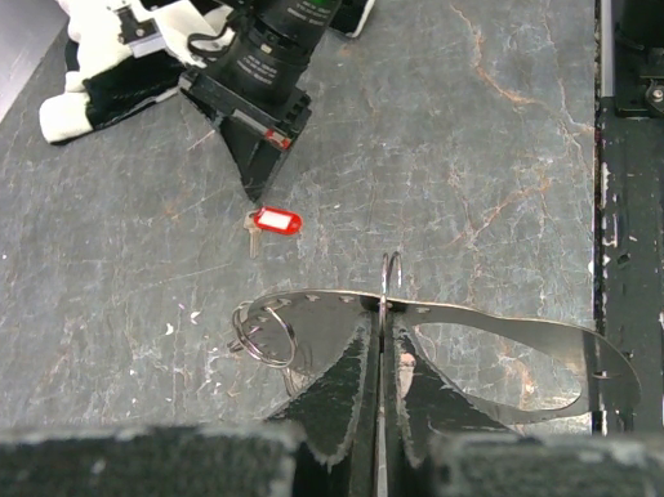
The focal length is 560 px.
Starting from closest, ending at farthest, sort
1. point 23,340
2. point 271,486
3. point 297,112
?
point 271,486, point 297,112, point 23,340

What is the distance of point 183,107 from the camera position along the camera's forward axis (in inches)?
25.66

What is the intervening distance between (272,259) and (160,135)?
231 mm

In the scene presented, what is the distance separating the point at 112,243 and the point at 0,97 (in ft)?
1.105

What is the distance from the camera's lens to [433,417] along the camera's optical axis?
8.0cm

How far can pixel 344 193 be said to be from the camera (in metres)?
0.522

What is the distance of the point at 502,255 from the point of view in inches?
17.40

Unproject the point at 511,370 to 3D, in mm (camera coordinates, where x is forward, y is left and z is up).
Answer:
(393, -131, -89)

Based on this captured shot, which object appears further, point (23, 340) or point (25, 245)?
point (25, 245)

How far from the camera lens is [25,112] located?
0.736 meters

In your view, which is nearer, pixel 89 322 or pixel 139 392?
pixel 139 392

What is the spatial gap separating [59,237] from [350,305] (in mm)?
526

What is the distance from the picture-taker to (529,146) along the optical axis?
19.21 inches

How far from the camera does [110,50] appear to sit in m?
0.619

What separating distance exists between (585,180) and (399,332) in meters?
0.389

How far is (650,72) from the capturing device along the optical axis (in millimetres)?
469

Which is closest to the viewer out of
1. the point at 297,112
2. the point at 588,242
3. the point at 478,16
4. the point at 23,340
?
the point at 588,242

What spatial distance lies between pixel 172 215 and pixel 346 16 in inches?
11.61

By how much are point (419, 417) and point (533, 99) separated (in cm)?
49.7

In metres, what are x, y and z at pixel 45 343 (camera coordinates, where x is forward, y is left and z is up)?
(0.535, 0.260, -0.087)

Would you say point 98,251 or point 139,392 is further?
point 98,251

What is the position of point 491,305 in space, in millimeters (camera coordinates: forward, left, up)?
(423, -125, -45)

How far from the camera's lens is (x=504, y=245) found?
1.463ft
